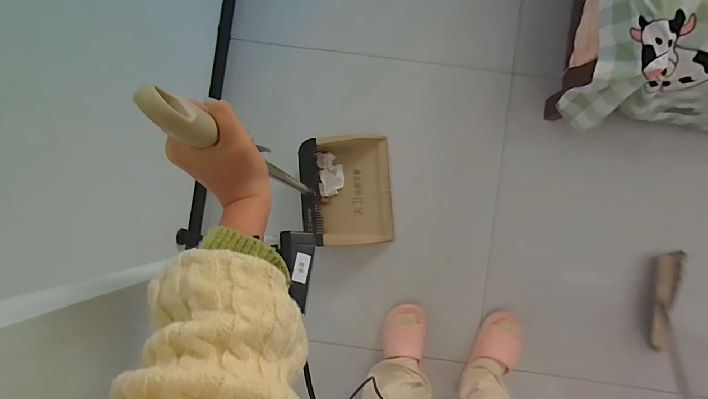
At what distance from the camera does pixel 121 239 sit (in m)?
0.638

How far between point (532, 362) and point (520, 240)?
1.211ft

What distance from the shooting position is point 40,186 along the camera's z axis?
509mm

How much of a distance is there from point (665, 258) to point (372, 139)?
33.10 inches

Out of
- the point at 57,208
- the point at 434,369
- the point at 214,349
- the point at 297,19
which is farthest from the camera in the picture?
the point at 434,369

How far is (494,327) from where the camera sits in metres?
1.034

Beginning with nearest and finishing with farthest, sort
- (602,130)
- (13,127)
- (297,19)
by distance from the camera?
(13,127), (602,130), (297,19)

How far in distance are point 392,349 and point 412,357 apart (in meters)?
0.054

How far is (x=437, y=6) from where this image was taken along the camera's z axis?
47.93 inches

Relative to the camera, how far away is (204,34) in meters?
1.024

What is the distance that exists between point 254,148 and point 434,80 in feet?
3.251

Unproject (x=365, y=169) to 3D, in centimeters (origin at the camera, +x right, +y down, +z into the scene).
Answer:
(3.2, -8.4, 108.0)

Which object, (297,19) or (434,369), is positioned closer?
(297,19)

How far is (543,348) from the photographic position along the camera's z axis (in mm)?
1170

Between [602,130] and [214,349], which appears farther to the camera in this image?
[602,130]

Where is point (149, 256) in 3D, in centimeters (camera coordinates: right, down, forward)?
(-37.6, 10.5, 71.2)

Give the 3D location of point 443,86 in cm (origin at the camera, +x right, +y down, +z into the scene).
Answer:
(27.8, -35.3, 120.2)

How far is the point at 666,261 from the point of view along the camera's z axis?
1.022 meters

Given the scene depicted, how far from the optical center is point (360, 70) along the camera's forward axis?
120.0 centimetres

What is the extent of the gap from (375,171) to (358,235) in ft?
0.605

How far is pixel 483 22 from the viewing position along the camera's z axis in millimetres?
1185

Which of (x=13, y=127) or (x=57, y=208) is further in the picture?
(x=57, y=208)

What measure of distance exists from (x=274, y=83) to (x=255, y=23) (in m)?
0.177
